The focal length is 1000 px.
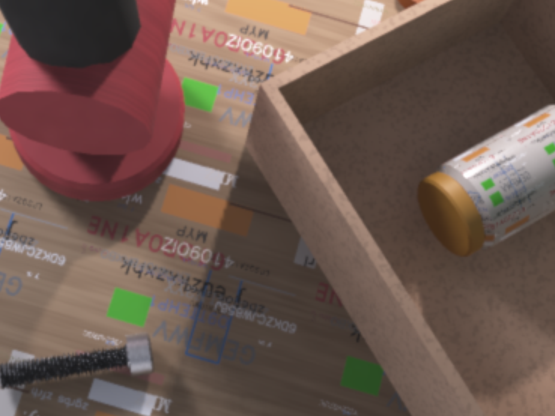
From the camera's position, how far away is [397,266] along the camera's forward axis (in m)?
0.800

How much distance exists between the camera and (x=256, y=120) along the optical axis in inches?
29.77

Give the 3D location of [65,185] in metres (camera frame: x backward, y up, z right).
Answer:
(-0.757, 0.017, -0.161)

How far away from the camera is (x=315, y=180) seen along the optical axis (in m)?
0.701

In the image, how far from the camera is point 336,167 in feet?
2.686

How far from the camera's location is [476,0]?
30.75 inches

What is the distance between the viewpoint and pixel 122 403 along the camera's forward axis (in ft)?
2.443

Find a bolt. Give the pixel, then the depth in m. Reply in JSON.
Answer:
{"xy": [80, 364], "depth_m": 0.728}

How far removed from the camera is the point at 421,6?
738mm

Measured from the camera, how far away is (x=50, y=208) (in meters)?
0.782
